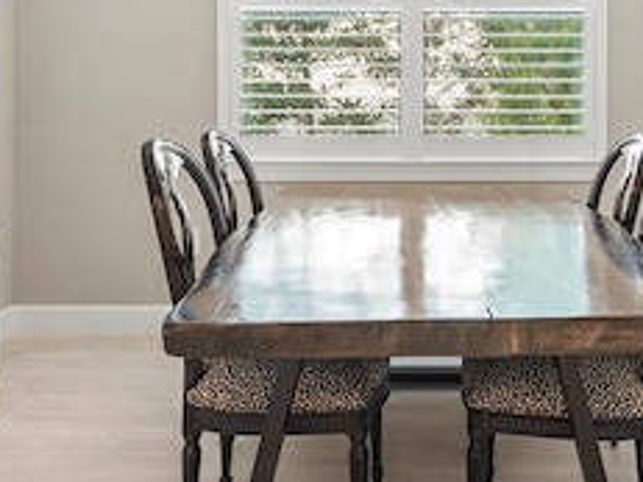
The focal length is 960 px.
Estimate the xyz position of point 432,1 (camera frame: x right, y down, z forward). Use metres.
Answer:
(0.53, -1.14, 4.42)

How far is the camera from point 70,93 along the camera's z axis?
457 centimetres

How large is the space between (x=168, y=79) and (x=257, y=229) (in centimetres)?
211

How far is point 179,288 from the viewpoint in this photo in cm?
219

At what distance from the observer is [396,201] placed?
10.7 ft

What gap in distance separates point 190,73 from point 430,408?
6.57 feet

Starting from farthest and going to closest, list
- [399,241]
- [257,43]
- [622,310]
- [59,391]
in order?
[257,43] → [59,391] → [399,241] → [622,310]

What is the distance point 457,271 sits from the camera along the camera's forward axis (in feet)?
6.37

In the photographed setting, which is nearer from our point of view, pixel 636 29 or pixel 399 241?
pixel 399 241

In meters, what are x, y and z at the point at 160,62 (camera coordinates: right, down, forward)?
(-0.75, -0.85, 4.53)

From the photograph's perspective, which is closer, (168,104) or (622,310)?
(622,310)

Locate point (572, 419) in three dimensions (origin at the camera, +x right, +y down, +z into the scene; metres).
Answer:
(0.51, 0.35, 1.93)

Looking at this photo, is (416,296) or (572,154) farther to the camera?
(572,154)

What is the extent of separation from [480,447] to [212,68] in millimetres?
2839

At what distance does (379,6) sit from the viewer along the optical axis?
14.6ft

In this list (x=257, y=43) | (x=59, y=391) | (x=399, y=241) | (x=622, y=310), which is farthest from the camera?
(x=257, y=43)

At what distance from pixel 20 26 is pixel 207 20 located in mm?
871

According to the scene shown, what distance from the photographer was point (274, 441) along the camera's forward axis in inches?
77.9

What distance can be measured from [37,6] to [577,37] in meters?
2.55

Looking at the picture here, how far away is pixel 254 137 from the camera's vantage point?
179 inches

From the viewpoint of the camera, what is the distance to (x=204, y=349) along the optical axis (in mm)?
1566

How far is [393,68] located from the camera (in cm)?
449

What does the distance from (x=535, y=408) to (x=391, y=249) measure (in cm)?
48
